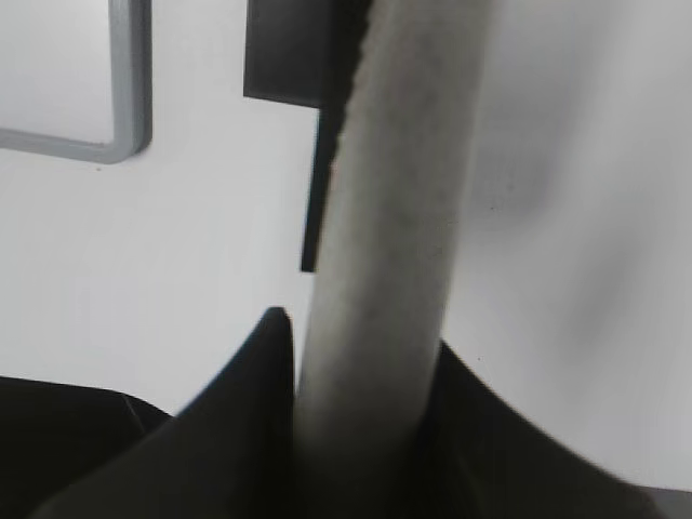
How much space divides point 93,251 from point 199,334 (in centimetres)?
6.1

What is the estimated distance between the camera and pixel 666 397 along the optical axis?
27.7 cm

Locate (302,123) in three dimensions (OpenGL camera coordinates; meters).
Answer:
(-0.017, 0.044, -0.202)

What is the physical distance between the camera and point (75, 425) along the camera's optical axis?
0.910 ft

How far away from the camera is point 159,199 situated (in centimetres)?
21.8

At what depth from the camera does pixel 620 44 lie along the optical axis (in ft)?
0.615

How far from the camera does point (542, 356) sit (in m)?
0.262

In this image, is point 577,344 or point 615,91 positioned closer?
point 615,91

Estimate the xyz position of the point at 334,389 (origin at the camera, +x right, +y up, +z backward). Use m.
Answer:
(-0.002, -0.024, -0.083)

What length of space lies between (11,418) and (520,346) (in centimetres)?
26.1

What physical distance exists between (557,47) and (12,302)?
252 mm

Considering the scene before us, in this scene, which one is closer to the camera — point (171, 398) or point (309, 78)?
point (309, 78)

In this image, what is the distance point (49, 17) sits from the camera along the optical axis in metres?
0.178

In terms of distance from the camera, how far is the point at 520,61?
190 millimetres

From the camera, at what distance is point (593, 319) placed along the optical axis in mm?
250

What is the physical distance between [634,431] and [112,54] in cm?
30.9

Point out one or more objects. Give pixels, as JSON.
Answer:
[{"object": "handle", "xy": [389, 216]}]

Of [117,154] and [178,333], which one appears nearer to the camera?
[117,154]
